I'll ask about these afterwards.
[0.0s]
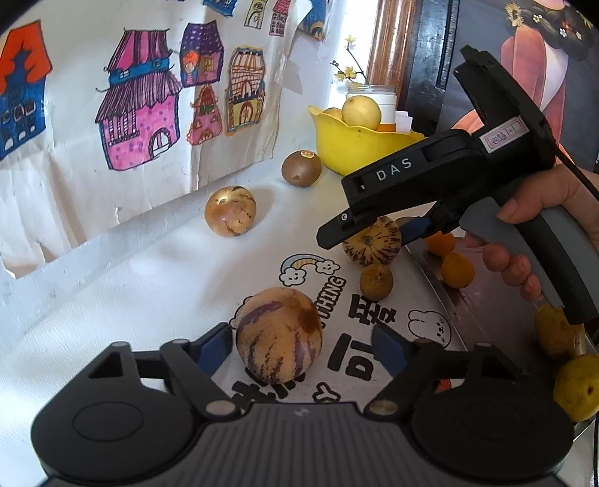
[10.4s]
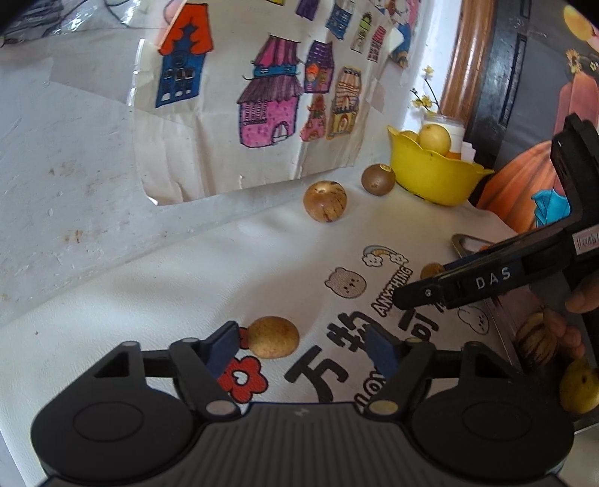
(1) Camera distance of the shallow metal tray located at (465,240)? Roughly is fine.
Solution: 342 millimetres
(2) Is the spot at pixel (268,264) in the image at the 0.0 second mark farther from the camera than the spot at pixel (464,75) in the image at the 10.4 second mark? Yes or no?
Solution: no
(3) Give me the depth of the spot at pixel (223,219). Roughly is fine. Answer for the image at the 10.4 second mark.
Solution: 260 millimetres
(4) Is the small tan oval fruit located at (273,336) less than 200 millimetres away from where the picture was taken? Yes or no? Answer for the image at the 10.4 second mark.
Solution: yes
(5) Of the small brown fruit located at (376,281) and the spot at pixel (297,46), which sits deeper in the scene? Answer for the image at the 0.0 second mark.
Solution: the spot at pixel (297,46)
